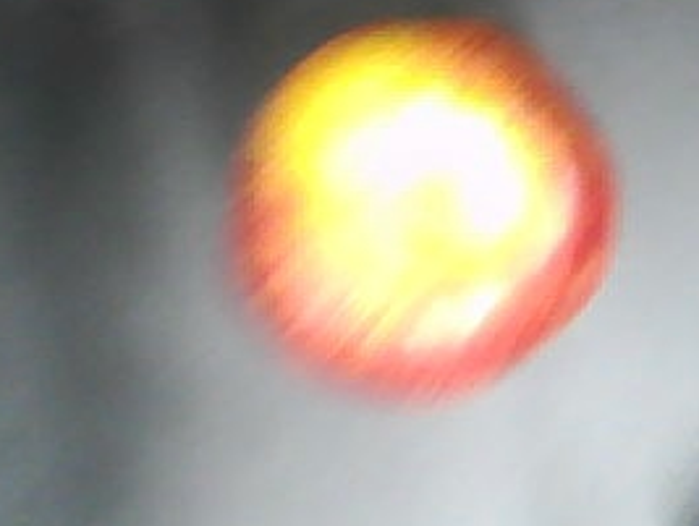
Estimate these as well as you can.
### What distance is pixel (163,304) from the camera at?
0.306 metres

### whats closer to the camera pixel (477,95) or pixel (336,409)
Pixel (477,95)

### Report the depth value at pixel (517,467).
0.302 metres

### What's the range from the camera to pixel (574,87)?
0.297 metres

### I want to know how far pixel (163,304) is from pixel (336,409).
0.047 metres

### In this picture, how far from the camera is pixel (532,163)?
0.231 metres

### distance camera pixel (621,1)
0.295 metres

